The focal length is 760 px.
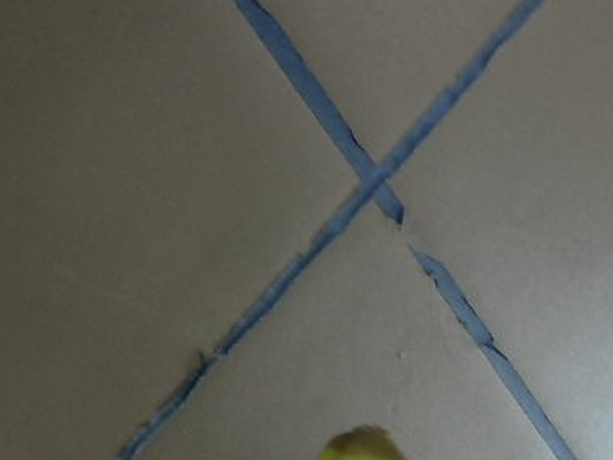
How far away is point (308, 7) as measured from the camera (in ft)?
1.017

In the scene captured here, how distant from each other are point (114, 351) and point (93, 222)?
0.053m

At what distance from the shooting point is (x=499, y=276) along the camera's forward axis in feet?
1.315

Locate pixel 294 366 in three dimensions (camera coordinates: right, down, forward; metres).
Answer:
(-0.006, 0.062, 0.343)

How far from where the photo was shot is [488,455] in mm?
428

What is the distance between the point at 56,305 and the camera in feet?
0.921

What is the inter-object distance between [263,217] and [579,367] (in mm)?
244

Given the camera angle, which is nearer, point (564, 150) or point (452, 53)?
point (452, 53)

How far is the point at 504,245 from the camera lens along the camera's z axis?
0.397 m

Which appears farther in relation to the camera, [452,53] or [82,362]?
[452,53]

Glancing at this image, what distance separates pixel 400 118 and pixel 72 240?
0.153 meters

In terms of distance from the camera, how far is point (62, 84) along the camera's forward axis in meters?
0.266

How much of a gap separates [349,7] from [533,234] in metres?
0.164

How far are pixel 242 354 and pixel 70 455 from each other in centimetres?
8.2

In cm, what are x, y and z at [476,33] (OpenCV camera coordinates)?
(7.8, -8.9, 35.7)

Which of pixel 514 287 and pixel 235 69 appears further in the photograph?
pixel 514 287

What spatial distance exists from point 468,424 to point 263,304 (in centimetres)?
15.8

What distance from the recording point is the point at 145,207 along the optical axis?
291 mm

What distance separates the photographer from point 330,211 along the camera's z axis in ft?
1.101

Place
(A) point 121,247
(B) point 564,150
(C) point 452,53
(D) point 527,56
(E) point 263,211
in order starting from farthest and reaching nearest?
(B) point 564,150
(D) point 527,56
(C) point 452,53
(E) point 263,211
(A) point 121,247

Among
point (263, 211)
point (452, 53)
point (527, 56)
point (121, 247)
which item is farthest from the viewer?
point (527, 56)

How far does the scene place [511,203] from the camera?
0.393m

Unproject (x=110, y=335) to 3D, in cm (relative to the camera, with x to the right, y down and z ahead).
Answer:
(-7.7, 4.1, 29.4)
